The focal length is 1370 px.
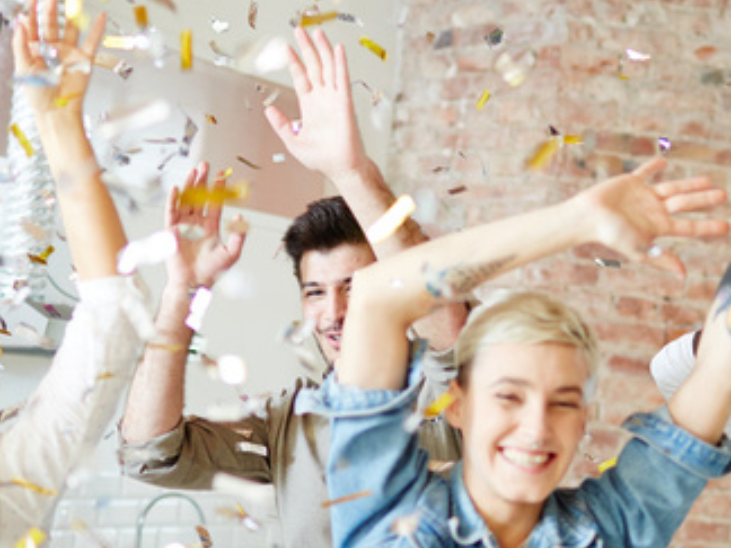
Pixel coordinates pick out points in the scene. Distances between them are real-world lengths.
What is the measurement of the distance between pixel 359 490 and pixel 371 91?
3.01 meters

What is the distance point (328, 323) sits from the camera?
2033 millimetres

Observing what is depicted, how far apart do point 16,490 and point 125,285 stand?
0.30m

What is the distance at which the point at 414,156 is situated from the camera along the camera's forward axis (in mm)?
4390

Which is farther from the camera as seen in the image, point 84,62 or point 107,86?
point 107,86

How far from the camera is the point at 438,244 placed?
149 centimetres

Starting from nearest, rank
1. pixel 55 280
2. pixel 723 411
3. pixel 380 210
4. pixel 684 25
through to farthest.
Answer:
pixel 723 411 → pixel 380 210 → pixel 55 280 → pixel 684 25

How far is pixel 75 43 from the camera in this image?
1782 millimetres

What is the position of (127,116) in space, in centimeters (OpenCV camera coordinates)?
(-62, -41, 358)

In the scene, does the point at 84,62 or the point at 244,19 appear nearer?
the point at 84,62

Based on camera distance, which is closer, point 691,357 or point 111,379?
point 111,379

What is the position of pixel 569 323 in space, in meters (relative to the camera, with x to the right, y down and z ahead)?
(0.23, 0.06, 1.56)

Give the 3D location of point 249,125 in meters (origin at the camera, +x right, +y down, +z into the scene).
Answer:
(-0.35, -0.45, 4.20)

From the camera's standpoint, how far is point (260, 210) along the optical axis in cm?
423

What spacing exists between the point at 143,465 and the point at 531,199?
2.33 meters

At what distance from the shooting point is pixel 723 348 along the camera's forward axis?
5.10 ft

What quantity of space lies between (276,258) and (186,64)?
2.17 meters

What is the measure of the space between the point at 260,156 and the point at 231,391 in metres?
0.73

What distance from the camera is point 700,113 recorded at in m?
4.06

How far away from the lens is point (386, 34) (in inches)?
176

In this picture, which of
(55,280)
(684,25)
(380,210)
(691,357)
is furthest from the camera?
(684,25)

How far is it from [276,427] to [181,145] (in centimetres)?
203

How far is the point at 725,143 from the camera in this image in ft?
13.3
